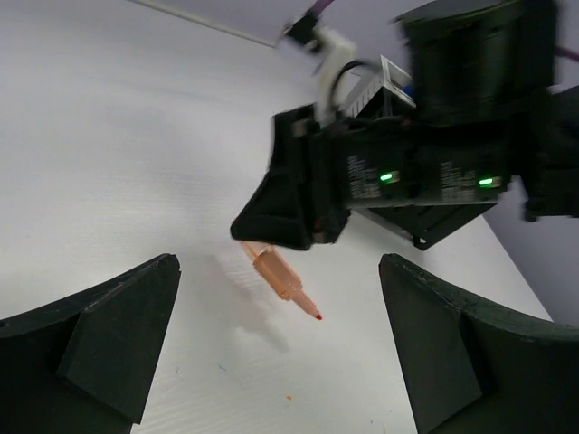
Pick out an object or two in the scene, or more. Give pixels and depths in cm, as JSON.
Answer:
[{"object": "orange pen", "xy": [281, 279], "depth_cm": 31.1}]

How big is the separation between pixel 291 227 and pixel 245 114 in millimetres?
278

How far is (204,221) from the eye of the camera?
1.174 ft

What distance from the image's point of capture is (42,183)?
29.1 cm

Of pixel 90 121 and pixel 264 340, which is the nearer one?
pixel 264 340

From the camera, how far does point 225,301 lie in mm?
321

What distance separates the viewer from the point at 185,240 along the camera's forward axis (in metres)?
0.334

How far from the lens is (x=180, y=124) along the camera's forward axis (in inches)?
16.40

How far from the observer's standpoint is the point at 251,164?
44.4cm

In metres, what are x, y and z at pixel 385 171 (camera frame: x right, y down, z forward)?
(0.060, -0.033, 0.227)

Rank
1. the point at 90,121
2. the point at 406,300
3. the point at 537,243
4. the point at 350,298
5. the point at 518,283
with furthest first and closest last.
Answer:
the point at 537,243, the point at 518,283, the point at 350,298, the point at 90,121, the point at 406,300

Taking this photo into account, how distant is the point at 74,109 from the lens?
1.144ft

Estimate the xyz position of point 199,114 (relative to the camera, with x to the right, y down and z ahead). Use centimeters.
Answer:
(-11.6, -13.5, 44.4)

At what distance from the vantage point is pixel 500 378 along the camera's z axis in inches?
2.48

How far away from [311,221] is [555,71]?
0.532 ft

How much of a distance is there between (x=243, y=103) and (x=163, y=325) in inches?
16.96

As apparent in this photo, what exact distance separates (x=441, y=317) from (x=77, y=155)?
0.343 m

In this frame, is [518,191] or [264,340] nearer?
[264,340]
